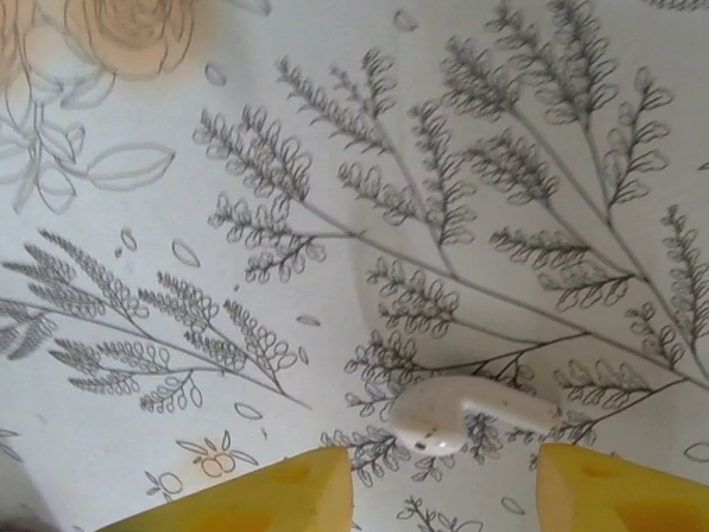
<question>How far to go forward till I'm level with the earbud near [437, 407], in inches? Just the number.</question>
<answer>0.6</answer>
